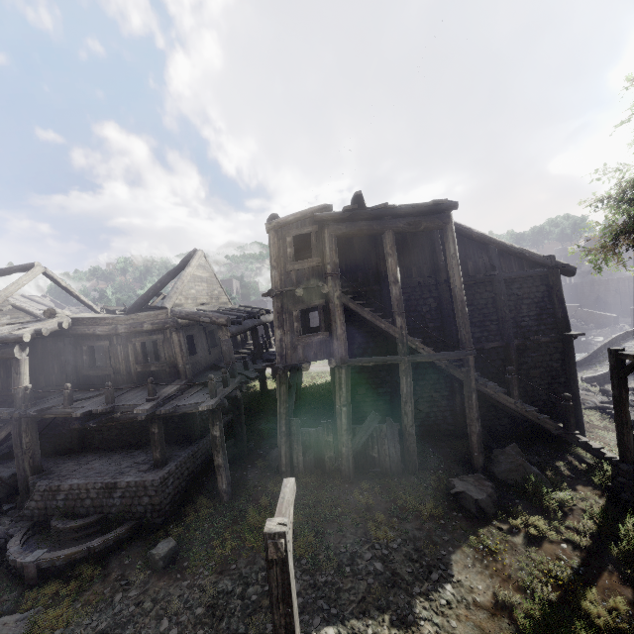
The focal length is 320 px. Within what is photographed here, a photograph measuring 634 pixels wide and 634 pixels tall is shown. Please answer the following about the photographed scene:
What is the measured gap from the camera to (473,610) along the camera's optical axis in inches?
280

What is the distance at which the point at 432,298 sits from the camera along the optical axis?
45.6 ft

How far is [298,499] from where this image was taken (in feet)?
35.1

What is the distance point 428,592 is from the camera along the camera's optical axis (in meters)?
7.55

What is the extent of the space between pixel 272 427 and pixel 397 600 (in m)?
8.80

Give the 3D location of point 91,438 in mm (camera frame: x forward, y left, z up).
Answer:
(13461, 9570, -5153)

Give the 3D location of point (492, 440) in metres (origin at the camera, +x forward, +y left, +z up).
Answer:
(13.25, -7.35, -5.16)

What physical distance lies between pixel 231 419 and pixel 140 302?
292 inches

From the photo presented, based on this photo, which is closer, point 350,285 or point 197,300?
point 350,285

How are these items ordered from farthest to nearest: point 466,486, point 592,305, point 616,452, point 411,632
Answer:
1. point 592,305
2. point 616,452
3. point 466,486
4. point 411,632

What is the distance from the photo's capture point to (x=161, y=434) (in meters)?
11.2

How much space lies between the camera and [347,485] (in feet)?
36.5

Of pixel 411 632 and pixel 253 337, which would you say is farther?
pixel 253 337

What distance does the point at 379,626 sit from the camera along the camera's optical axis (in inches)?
273

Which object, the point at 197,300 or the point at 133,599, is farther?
the point at 197,300

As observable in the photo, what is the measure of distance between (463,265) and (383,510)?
1018cm

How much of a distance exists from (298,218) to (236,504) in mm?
10324

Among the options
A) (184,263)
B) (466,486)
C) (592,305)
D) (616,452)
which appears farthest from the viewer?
(592,305)

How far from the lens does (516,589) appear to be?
748 centimetres

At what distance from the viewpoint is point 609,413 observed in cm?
1688

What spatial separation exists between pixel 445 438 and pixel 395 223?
30.0 ft

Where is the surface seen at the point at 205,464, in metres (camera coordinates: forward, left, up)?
(12.79, 4.50, -5.93)

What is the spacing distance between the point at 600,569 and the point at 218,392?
11674 mm
